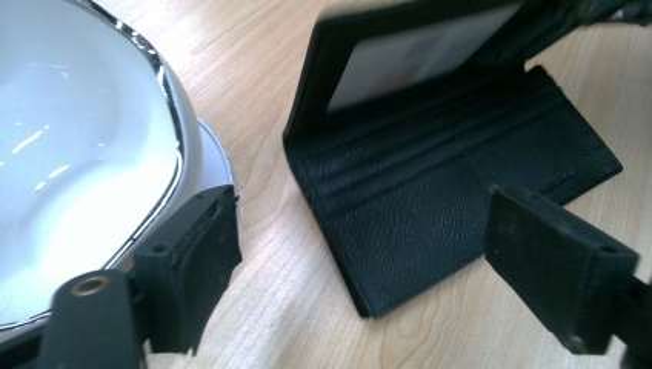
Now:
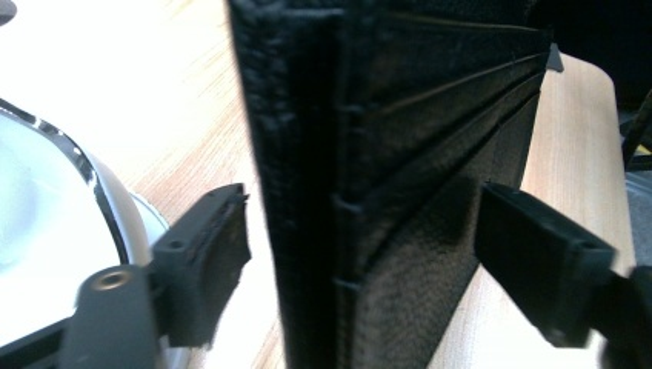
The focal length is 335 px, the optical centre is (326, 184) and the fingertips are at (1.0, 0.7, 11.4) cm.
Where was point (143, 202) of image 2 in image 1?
[204, 126]
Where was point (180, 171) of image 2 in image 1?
[235, 104]
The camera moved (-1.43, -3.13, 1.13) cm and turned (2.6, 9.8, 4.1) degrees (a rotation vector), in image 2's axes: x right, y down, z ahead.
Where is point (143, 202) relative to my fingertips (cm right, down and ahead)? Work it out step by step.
Same point in image 1: (204, 126)
Lens distortion: small
Without the rotation = (204, 126) rotated by (-2.6, -9.8, -4.1) degrees = (131, 149)
Shift in y = 149 - 202 = -53 px
Pixels from centre = 149 - 184 = -35 px
Depth = (focal length * move down - pixels from centre * move ahead) / shift = (335 * (-3.13) - (-35) * 1.13) / (-53) = (-1048.55 - (-39.55)) / (-53) = -1009 / (-53) = 19.0 cm
Right of the camera = (x - centre x) * depth / focal length = (143 - 326) * 19.0 / 335 = -10.4 cm
Down from the camera = (y - centre y) * depth / focal length = (202 - 184) * 19.0 / 335 = 1.0 cm
From the fingertips = (right, down, depth) - fingertips = (-10.4, 1.0, 19.0) - (1.0, 0.7, 11.4) = (-11.4, 0.3, 7.6) cm
Between the fingers? no
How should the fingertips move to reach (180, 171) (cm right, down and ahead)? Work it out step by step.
Same point in image 1: (235, 104)
Lens distortion: small
Without the rotation = (235, 104) rotated by (-2.6, -9.8, -4.1) degrees = (166, 124)
Shift in y = 124 - 171 = -47 px
Pixels from centre = 124 - 184 = -60 px
Depth = (focal length * move down - pixels from centre * move ahead) / shift = (335 * (-3.13) - (-60) * 1.13) / (-47) = (-1048.55 - (-67.8)) / (-47) = -980.75 / (-47) = 20.9 cm
Right of the camera = (x - centre x) * depth / focal length = (180 - 326) * 20.9 / 335 = -9.1 cm
Down from the camera = (y - centre y) * depth / focal length = (171 - 184) * 20.9 / 335 = -0.8 cm
From the fingertips = (right, down, depth) - fingertips = (-9.1, -0.8, 20.9) - (1.0, 0.7, 11.4) = (-10.1, -1.5, 9.5) cm
Between the fingers? no
